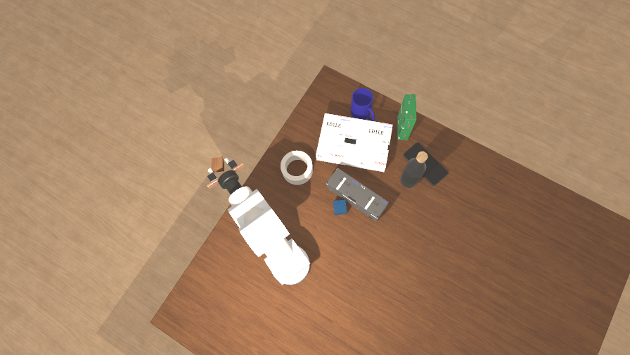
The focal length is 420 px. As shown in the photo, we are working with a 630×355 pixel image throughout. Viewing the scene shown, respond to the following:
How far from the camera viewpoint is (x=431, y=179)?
4.683 feet

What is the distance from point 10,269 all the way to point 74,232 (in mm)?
333

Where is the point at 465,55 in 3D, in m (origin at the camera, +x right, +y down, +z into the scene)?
(0.809, -0.654, 2.263)

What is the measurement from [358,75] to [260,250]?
4.645 ft

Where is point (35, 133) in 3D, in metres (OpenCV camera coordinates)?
(-1.487, -0.234, 2.234)

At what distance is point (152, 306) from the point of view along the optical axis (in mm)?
1942

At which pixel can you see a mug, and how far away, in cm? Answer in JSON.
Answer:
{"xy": [362, 100], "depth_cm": 150.8}

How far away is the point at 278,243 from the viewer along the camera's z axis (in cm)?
114.7

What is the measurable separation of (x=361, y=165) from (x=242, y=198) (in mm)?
442

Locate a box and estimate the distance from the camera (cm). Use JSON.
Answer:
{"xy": [406, 117], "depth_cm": 132.1}

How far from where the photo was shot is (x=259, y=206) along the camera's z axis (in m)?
1.189

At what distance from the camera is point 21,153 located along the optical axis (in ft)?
7.222

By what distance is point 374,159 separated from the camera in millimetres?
1407

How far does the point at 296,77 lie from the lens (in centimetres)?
226.8

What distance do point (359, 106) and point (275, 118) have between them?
0.868m

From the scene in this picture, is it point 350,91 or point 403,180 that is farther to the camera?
point 350,91

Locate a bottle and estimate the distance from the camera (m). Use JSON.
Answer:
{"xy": [414, 170], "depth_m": 1.284}

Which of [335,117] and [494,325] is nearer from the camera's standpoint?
[494,325]

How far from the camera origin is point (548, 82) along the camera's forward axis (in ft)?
7.200

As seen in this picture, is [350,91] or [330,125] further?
[350,91]
